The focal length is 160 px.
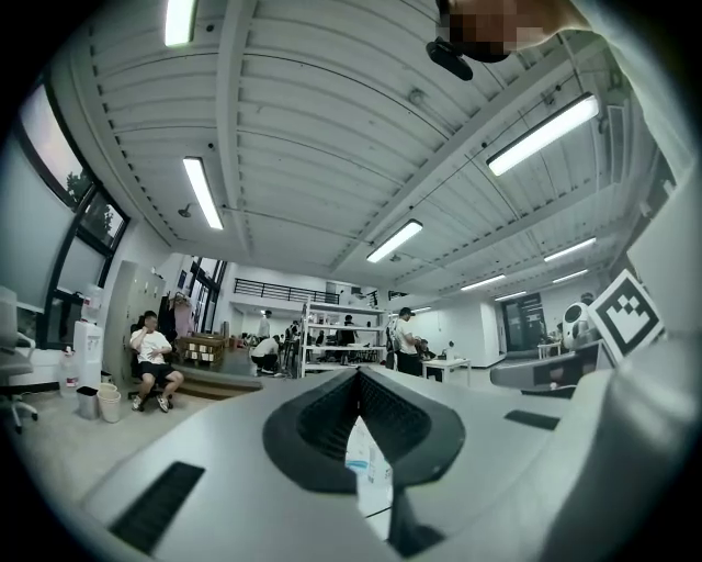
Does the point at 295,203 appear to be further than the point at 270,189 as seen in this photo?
Yes

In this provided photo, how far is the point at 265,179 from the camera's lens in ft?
5.319

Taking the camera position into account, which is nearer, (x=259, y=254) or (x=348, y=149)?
(x=348, y=149)

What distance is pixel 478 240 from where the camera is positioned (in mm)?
2543

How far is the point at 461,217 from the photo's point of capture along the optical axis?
2127 mm

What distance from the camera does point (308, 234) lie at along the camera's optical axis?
274.0cm

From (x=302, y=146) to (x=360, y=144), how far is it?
0.559 m

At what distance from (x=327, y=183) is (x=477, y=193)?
1885 millimetres

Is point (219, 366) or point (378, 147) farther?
point (219, 366)

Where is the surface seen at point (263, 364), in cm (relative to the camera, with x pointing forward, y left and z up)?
(320.0, 199.5, -176.9)

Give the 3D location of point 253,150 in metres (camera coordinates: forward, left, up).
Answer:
(1.250, 1.011, 1.362)

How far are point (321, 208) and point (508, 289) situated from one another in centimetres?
606.9

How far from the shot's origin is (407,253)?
3.244 m

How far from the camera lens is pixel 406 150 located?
1311 millimetres

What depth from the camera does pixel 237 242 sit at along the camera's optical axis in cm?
286.4

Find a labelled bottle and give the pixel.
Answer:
[368, 468]

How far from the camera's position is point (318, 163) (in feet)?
4.850

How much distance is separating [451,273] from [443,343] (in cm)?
266.8
